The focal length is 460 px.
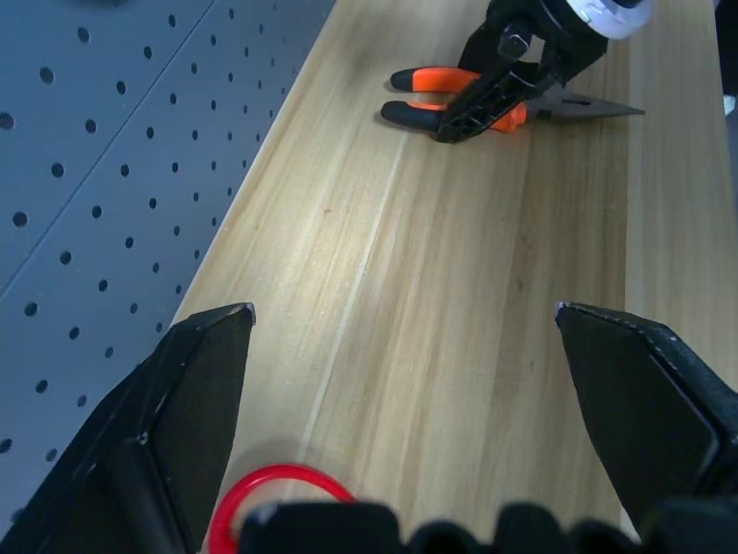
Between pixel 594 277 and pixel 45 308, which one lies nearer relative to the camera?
pixel 45 308

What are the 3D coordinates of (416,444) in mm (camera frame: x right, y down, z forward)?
(23, 78, 215)

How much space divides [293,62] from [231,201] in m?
0.12

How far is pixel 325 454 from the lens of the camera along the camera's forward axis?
219mm

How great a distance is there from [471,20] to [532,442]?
0.31 m

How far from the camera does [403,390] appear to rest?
228mm

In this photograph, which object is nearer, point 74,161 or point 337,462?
point 74,161

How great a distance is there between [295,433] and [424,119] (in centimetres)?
20.2

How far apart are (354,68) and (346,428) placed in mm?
255

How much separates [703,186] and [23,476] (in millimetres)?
363

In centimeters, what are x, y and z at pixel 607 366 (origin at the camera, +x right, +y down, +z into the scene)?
(4.6, 1.6, 8.6)

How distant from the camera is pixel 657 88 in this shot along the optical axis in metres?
0.29

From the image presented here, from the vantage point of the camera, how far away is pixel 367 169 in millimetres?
293

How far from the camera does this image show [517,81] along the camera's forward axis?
0.775 ft

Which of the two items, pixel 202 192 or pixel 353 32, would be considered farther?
pixel 353 32

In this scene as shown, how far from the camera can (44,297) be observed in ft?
0.58

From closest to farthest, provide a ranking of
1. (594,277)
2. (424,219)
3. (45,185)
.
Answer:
(45,185) < (594,277) < (424,219)

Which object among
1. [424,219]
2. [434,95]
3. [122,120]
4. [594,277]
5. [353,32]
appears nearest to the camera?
[122,120]

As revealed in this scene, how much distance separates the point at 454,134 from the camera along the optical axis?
28.4cm

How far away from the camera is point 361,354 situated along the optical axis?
9.42 inches

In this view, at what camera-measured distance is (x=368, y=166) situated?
293 millimetres

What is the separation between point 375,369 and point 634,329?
16.5cm

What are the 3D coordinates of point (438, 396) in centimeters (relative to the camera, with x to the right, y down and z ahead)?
(3.4, 5.7, 22.4)
